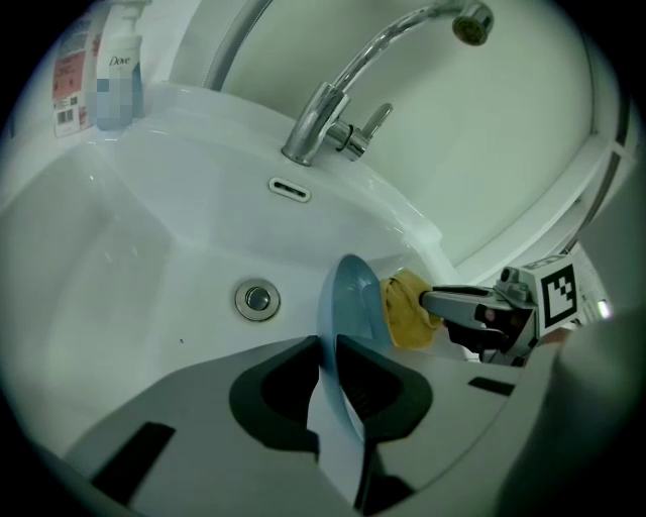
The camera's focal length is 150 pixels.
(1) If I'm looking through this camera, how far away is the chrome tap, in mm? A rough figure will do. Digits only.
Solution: 149
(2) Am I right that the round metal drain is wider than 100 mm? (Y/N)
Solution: N.
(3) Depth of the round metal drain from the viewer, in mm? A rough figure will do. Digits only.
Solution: 201
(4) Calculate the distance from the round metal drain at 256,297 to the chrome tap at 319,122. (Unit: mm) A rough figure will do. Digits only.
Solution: 244
